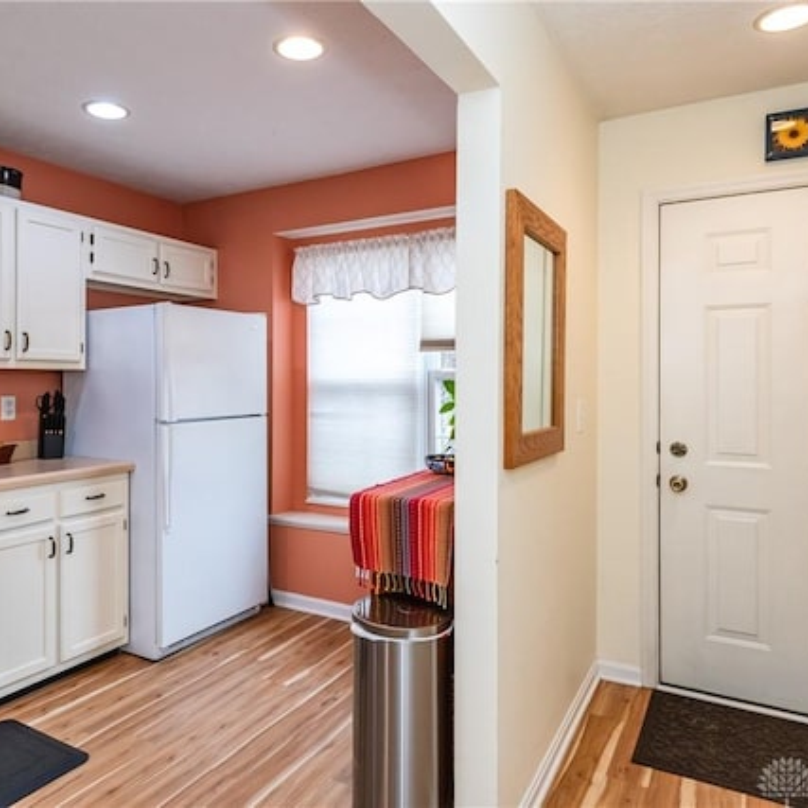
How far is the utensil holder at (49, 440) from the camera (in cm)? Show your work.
Edges: (49, 416), (49, 459)
Actual span: about 21.6 cm
Apparent span = 459 - 416 = 43 px
Focal length: about 670 px
Depth = focal length * actual span / apparent span = 670 * 21.6 / 43 = 336.6 cm
